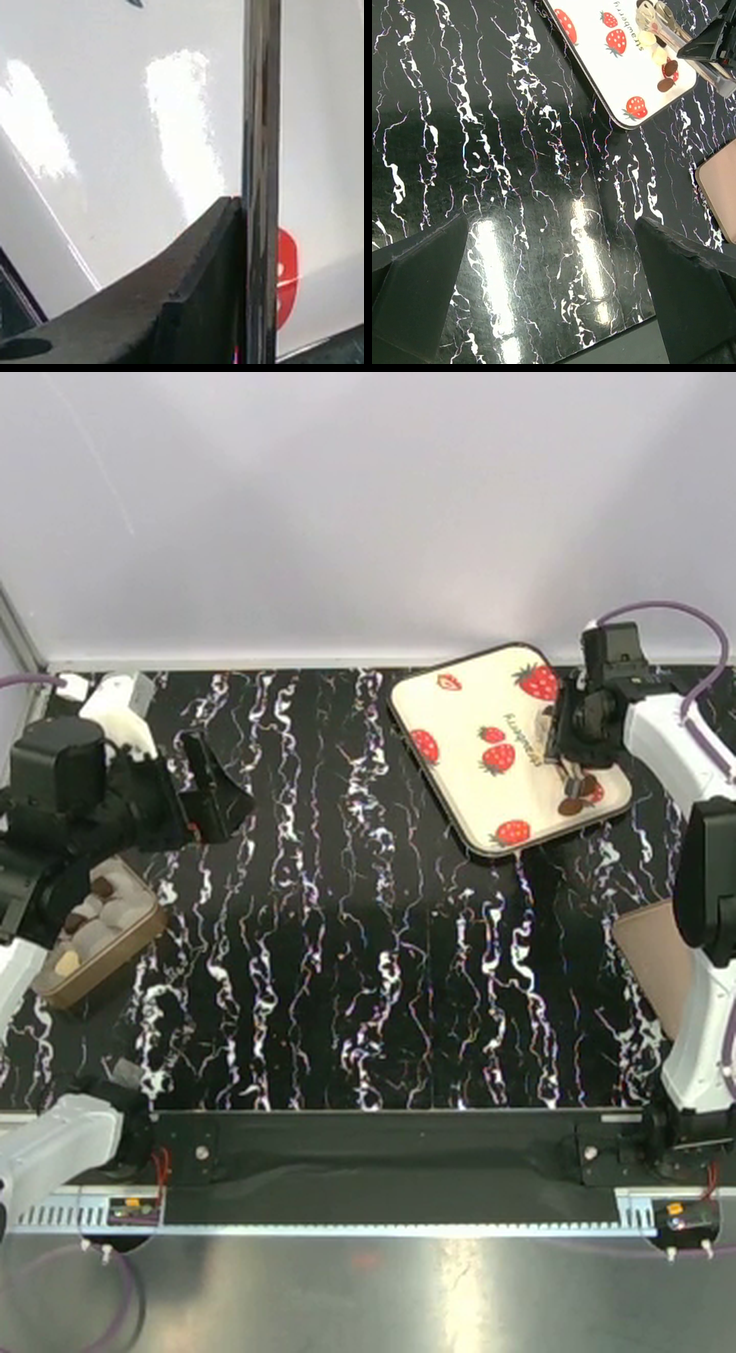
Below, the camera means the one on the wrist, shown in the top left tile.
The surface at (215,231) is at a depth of 0.122 m.
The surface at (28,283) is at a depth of 0.277 m.
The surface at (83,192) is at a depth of 0.268 m.
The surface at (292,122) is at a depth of 0.231 m.
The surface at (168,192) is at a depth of 0.256 m.
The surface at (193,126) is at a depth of 0.244 m.
